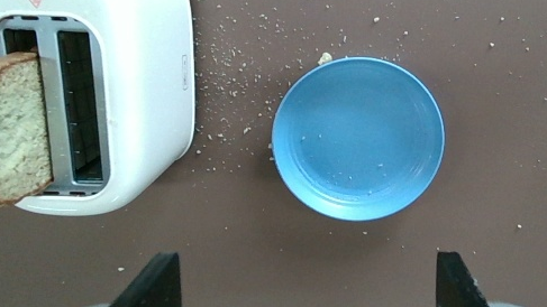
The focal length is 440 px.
**In this picture, the toaster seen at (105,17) is left of the gripper or right?**
Left

**is the blue plate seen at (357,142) more right than the gripper fingers**
Yes

**3 inches forward along the gripper axis — would that still leave it short of the bread slice seen at (12,160)?**
Yes

**What advance is still needed to bring the fingertips level with the toaster? Round it.**
~7 inches

**How much more must the gripper move forward for its fingers to be level with the blue plate? Round it.**
~14 inches

**Looking at the gripper, is the bread slice seen at (12,160) off to its left or its right?**
Left

